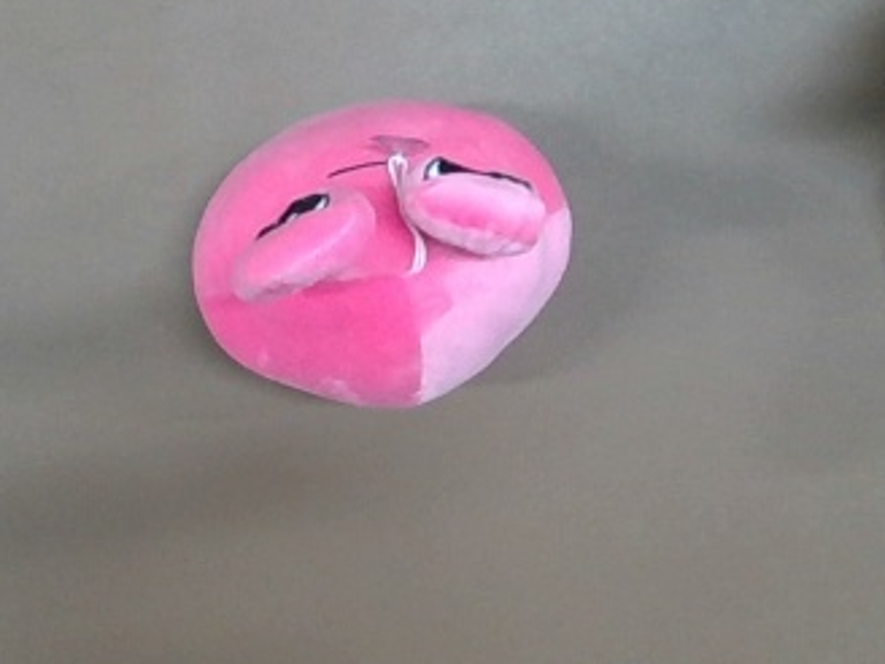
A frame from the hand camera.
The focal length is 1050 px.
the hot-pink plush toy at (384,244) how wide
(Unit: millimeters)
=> That'd be about 168 millimeters.
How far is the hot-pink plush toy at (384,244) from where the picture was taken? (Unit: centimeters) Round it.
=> Approximately 44 centimeters.
